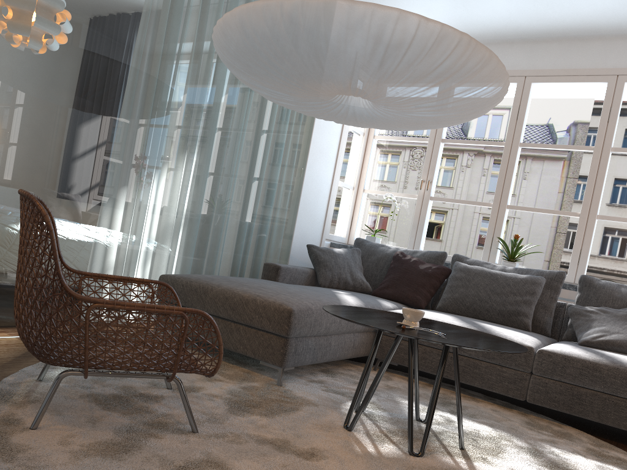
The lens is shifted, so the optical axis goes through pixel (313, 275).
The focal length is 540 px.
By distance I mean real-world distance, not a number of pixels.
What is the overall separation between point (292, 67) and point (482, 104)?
3.01 feet

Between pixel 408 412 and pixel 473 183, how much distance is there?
6210 centimetres

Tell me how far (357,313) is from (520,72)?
3335 mm

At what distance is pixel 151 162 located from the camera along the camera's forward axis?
3196 millimetres

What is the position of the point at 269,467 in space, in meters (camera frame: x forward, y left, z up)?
(1.69, 0.14, -0.60)

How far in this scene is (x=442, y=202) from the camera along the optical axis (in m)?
62.6

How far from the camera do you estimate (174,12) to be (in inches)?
124

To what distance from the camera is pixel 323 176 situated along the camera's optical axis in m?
4.78

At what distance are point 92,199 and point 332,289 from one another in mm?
1786

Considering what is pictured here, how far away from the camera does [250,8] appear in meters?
2.19

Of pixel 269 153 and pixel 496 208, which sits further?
pixel 496 208

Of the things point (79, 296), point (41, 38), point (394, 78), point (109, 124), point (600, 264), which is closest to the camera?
point (79, 296)

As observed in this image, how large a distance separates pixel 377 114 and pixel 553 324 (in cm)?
205

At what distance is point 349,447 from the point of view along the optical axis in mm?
1986

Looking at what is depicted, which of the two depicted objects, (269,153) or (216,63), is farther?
(269,153)

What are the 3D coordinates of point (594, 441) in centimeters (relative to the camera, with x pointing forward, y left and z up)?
(276, -143, -85)

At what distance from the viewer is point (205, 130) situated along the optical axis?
3.51 metres

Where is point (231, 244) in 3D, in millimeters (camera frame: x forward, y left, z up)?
(3924, 592, 226)

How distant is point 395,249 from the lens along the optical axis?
4456mm

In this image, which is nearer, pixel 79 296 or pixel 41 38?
pixel 79 296

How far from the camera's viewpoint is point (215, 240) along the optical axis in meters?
3.78

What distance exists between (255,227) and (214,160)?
67 centimetres

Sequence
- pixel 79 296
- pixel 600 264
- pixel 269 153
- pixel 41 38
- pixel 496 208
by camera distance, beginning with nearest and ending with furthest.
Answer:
pixel 79 296, pixel 41 38, pixel 269 153, pixel 496 208, pixel 600 264
